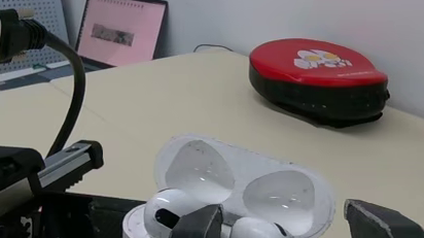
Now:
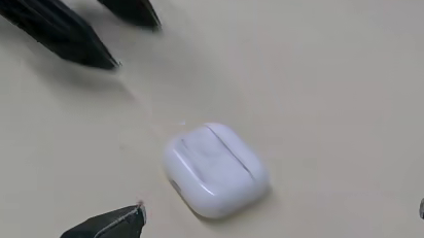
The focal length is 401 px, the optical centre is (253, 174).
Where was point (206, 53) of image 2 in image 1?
out of view
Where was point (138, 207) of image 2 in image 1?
on the gripper
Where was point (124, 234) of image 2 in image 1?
on the gripper
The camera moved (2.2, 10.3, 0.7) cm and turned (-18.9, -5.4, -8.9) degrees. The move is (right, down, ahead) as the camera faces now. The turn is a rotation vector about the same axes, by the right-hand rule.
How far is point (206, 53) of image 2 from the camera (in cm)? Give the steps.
Same point in image 1: out of view, so can't triangulate
Depth by eye ≈ 28.1 cm
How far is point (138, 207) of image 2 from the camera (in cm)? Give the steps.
Same point in image 1: it moves with the camera, so can't triangulate
Depth by eye ≈ 10.1 cm
